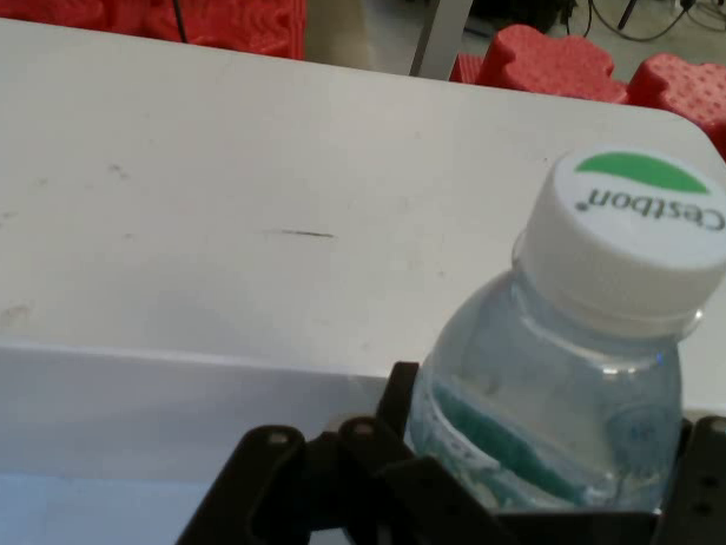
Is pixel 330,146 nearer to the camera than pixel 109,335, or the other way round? pixel 109,335
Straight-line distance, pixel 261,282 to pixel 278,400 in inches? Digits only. 4.9
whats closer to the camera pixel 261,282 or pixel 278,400 pixel 278,400
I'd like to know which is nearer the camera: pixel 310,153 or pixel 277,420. pixel 277,420
